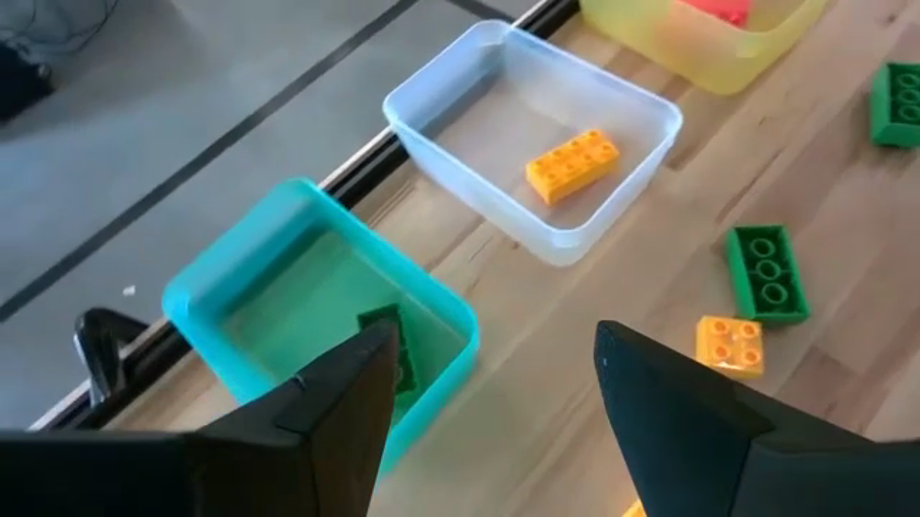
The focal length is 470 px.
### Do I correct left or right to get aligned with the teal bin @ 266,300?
left

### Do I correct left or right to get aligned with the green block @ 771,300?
right

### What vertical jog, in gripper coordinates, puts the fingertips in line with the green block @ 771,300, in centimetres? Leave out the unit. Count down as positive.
6

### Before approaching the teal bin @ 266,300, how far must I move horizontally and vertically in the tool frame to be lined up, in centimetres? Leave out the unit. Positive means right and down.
-16, 10

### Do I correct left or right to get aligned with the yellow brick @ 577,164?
right

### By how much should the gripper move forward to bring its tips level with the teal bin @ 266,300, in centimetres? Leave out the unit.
23

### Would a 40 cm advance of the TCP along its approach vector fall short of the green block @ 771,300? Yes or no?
no

